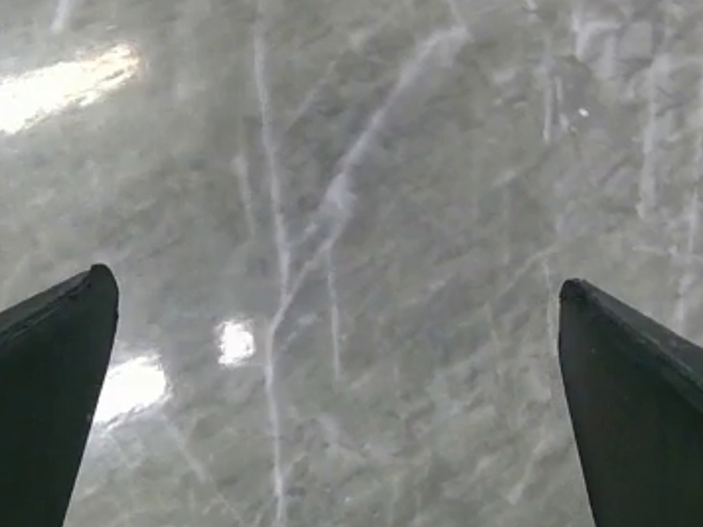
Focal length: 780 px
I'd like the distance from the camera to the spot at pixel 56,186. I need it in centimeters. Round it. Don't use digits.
Thirty-one centimetres
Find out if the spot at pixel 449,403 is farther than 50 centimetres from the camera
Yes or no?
No
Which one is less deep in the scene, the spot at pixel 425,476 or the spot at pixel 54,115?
The spot at pixel 54,115
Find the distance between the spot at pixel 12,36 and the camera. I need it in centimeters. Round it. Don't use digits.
Twenty-nine centimetres
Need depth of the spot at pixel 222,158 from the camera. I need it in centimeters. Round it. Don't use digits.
Thirty-two centimetres
